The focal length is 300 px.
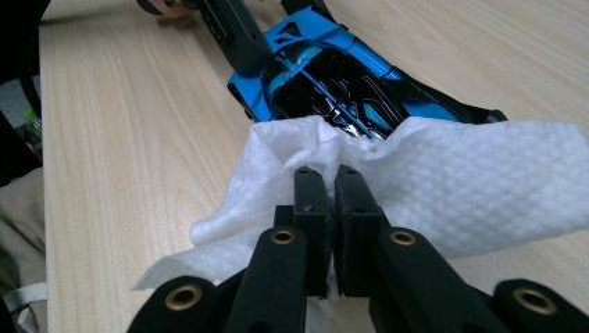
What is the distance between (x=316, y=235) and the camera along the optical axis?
7.2 cm

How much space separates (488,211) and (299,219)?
5.1cm

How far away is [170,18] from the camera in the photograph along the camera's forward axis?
25.9 centimetres

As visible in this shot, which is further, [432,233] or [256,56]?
[256,56]

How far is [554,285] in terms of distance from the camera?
0.375 feet

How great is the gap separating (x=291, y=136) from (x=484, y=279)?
95 mm

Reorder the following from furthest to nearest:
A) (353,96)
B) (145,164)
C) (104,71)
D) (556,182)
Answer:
(104,71) → (145,164) → (353,96) → (556,182)

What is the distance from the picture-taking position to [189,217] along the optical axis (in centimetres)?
14.7

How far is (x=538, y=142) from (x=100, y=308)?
0.546 feet

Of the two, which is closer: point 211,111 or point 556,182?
point 556,182

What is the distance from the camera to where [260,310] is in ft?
0.16

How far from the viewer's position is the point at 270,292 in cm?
5.2

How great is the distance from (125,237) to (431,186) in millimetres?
137

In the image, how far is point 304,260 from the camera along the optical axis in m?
0.06

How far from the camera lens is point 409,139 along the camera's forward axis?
0.09m

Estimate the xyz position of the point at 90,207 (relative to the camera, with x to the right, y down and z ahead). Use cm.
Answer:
(-10.6, 2.2, 15.7)

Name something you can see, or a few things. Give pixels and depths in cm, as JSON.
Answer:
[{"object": "white wipe", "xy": [446, 188], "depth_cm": 8.4}]

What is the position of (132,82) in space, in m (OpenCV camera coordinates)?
(-0.114, -0.059, 0.213)
